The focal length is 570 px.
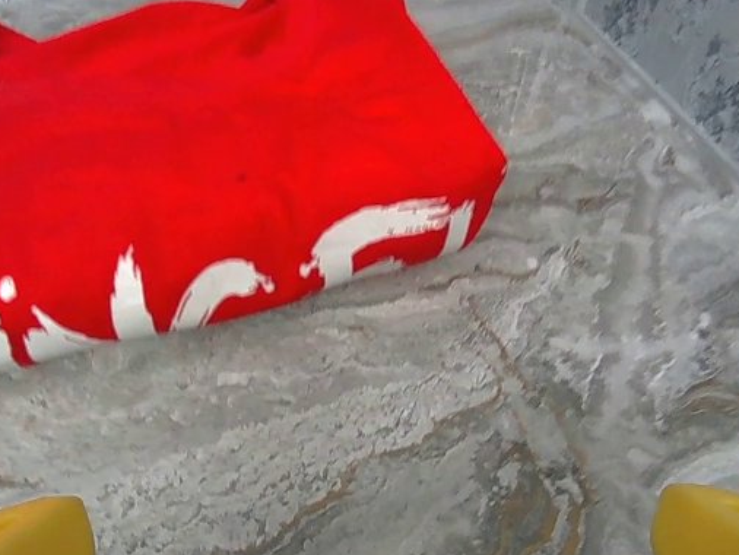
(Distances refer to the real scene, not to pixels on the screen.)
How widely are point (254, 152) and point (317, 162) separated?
0.074 feet

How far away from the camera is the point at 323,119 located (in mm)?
212

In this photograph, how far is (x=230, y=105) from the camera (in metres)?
0.22

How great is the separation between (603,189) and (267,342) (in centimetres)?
15.7

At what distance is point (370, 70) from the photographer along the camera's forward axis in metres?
0.23

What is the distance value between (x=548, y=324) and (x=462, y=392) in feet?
0.14

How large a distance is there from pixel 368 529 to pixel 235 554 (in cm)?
3.7

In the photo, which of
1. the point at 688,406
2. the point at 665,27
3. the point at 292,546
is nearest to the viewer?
the point at 292,546

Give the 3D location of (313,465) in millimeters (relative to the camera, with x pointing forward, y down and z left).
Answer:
(166, 56, 17)

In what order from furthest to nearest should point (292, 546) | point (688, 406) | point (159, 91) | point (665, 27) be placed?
point (665, 27), point (159, 91), point (688, 406), point (292, 546)

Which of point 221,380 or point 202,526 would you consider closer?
point 202,526

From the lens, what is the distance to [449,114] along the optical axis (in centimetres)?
21.0

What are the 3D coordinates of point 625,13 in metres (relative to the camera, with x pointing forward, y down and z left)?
(0.403, -0.183, -0.178)

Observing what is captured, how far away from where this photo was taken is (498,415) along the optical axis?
0.18 m

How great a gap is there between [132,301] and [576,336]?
0.15 m

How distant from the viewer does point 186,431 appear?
0.566ft

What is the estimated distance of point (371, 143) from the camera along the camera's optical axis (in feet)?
0.67

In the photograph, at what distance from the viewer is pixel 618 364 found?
190mm

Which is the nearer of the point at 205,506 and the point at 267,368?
the point at 205,506

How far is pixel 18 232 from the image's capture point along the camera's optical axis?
0.17 meters

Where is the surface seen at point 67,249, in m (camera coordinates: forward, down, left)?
(0.170, -0.009, 0.091)

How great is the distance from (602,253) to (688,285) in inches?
1.29
